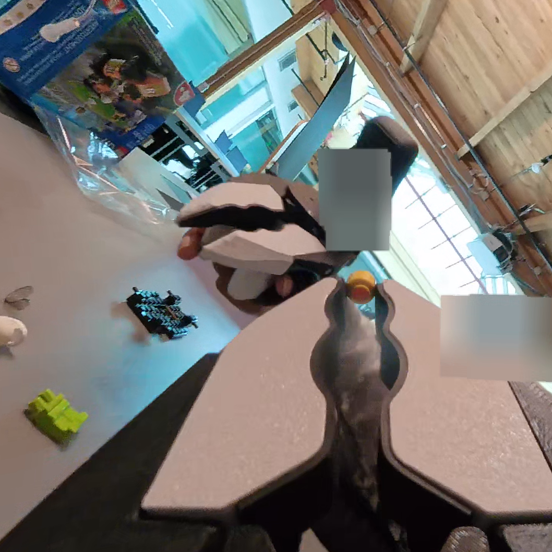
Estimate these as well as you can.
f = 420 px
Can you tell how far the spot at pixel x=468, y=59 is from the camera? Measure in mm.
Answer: roughly 4297 millimeters
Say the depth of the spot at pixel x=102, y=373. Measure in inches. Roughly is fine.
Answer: roughly 10 inches
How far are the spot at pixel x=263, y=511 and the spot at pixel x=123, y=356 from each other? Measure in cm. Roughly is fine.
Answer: roughly 25 centimeters
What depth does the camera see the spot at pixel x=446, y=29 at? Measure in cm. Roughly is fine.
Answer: roughly 436 centimeters
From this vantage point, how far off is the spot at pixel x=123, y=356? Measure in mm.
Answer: roughly 293 millimeters
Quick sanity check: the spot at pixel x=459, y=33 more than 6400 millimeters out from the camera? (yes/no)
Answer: no
